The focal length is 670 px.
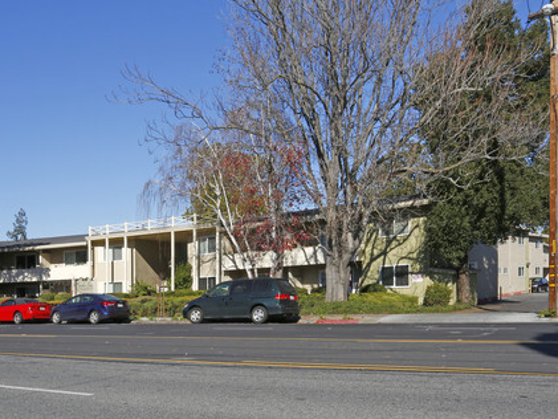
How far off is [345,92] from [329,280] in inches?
328

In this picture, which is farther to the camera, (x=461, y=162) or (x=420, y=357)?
(x=461, y=162)

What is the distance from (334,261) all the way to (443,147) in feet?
21.9

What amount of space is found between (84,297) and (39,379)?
63.3 ft

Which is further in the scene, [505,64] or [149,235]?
[149,235]

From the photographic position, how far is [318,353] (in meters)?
13.7

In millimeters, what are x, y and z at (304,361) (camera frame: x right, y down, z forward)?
(466, 2835, 12505)

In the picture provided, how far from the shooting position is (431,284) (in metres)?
34.5

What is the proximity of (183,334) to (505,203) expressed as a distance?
62.8 ft

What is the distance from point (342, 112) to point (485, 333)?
13.7 meters

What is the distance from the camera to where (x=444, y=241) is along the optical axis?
33.9 metres

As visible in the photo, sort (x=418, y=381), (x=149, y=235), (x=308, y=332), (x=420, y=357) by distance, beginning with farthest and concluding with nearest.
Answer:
(x=149, y=235) > (x=308, y=332) > (x=420, y=357) > (x=418, y=381)

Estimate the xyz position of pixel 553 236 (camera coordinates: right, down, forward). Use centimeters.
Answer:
(851, 85, 2151)

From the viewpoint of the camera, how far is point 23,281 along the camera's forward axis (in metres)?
51.4

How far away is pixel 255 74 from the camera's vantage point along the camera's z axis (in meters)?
28.1

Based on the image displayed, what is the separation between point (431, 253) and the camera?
36630 mm

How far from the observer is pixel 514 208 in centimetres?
3274

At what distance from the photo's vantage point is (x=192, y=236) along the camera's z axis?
45.2 meters

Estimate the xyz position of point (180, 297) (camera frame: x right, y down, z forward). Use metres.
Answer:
(-5.54, 4.98, 37.41)

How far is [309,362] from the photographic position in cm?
1227

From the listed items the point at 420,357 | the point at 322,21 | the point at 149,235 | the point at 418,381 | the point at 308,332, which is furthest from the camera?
the point at 149,235

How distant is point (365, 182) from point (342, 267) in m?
4.18
